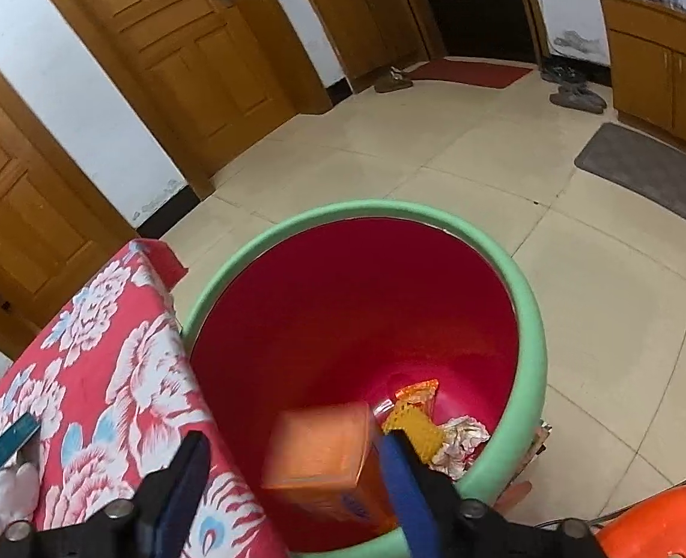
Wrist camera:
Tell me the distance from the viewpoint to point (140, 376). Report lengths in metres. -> 0.213
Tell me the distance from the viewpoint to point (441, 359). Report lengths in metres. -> 0.373
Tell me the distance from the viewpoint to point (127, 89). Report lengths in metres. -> 1.339
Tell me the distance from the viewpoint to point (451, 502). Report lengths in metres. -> 0.072
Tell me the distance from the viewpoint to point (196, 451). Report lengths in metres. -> 0.094
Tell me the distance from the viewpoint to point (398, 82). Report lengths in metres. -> 1.945
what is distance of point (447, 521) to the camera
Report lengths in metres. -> 0.066
